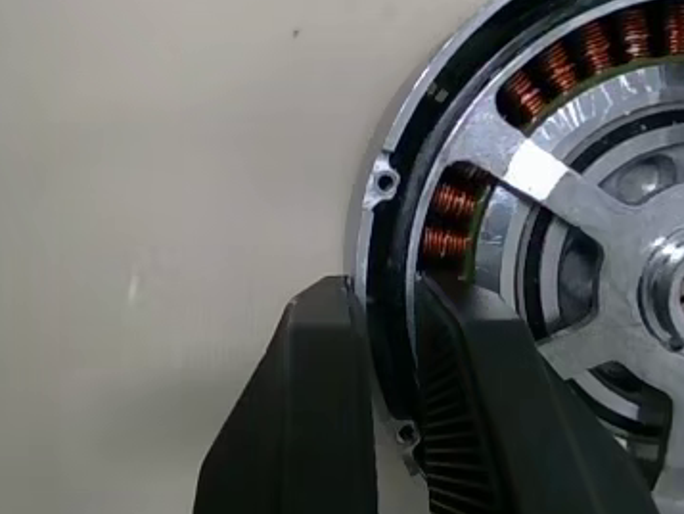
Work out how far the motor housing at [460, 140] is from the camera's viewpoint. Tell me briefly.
The motor housing at [460, 140] has a depth from the camera of 10.7 centimeters.
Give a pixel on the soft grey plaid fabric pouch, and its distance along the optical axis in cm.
I'd need a view that shows the soft grey plaid fabric pouch, and this one doesn't.
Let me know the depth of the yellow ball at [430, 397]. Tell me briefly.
I don't see the yellow ball anywhere in the frame.
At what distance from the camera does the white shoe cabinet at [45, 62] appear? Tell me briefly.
I don't see the white shoe cabinet anywhere in the frame.
